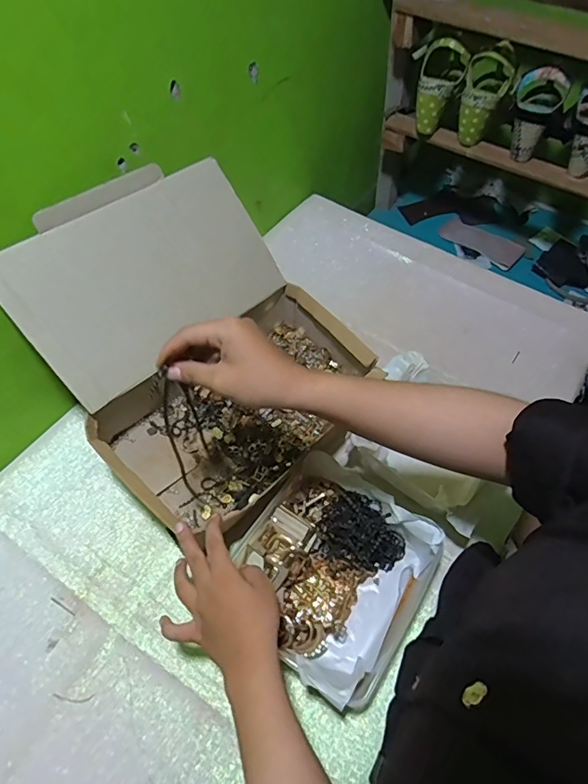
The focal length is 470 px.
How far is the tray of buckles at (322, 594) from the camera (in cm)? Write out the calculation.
Endpoints: (393, 496), (284, 664)
Real span ≈ 22.9 cm
Apparent span = sqrt((393 - 284)^2 + (664 - 496)^2) = 200 px
Depth = focal length * real span / apparent span = 470 * 22.9 / 200 = 53.8 cm
